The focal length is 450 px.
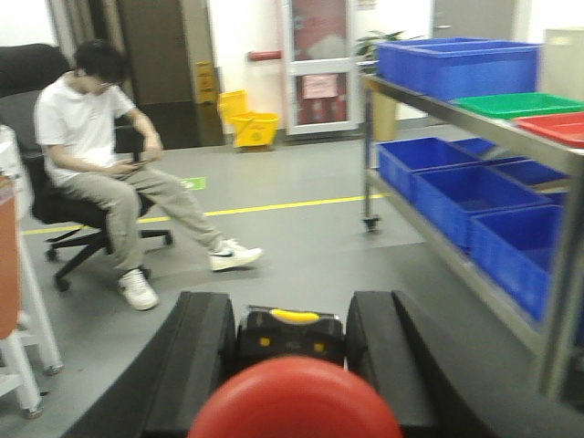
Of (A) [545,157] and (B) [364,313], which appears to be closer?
(B) [364,313]

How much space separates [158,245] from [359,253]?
3.710 ft

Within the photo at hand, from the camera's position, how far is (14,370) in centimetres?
139.4

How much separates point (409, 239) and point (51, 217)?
5.941 feet

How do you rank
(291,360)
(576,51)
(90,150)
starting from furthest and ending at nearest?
1. (90,150)
2. (576,51)
3. (291,360)

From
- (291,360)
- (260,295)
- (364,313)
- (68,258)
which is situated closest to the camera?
(291,360)

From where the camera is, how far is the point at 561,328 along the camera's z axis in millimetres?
1058

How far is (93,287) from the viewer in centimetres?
219.1

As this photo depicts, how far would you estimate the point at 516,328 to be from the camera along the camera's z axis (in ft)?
4.08

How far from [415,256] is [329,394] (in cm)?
235.1

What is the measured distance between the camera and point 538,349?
3.754ft

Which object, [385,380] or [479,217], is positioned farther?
[479,217]

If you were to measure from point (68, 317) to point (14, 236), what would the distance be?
82.7 cm

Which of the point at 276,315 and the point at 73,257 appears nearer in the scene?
the point at 276,315

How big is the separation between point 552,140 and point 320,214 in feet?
6.16

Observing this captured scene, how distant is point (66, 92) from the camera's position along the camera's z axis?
6.856ft

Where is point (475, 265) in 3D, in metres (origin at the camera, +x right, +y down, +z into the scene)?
(0.605, 0.197, 1.488)

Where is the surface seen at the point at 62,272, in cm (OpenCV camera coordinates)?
(-109.3, 31.8, 217.5)

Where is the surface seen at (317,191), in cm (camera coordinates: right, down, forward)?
(18.6, -10.7, 324.5)

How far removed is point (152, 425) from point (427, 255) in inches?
93.66

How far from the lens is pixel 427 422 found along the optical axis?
2.94 inches

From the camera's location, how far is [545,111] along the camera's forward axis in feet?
4.25

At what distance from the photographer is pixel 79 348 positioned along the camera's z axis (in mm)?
1782
